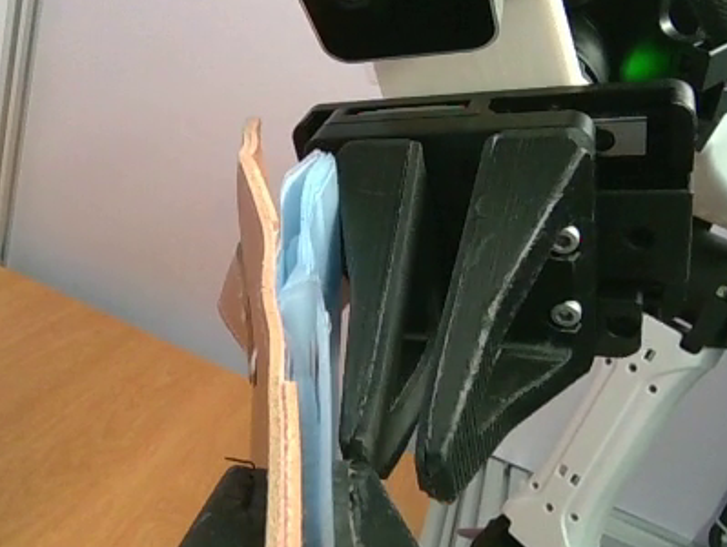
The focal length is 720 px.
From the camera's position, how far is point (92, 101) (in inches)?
34.88

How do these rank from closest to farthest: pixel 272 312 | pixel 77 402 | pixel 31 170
pixel 272 312
pixel 77 402
pixel 31 170

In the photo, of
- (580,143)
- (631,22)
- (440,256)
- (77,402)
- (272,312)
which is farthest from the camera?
(77,402)

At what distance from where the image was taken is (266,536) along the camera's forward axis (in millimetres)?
75

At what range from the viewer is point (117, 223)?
36.62 inches

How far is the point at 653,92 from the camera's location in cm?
17.2

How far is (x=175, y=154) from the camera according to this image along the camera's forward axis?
881mm

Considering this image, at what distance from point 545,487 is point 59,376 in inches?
20.99

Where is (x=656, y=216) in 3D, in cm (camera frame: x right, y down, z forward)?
(7.2, -1.4, 18.3)

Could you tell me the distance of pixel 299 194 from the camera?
148mm

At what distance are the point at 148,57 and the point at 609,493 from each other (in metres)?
0.69

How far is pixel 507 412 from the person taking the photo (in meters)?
0.16

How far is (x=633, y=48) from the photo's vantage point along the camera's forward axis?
26.7cm

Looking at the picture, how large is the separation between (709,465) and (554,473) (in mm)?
392

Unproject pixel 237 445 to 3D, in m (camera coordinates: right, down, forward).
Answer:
(-0.138, 0.188, 0.776)

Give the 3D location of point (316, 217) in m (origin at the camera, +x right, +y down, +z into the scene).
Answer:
(-0.010, -0.011, 0.143)

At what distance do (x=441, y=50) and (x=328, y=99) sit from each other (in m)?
0.67

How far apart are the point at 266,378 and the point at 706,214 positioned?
41.4cm

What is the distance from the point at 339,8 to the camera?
156mm

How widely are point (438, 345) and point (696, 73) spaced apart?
0.18 meters

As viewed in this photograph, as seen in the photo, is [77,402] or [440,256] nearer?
[440,256]

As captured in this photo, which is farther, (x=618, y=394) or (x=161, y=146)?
(x=161, y=146)

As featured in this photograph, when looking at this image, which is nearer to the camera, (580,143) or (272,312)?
(272,312)
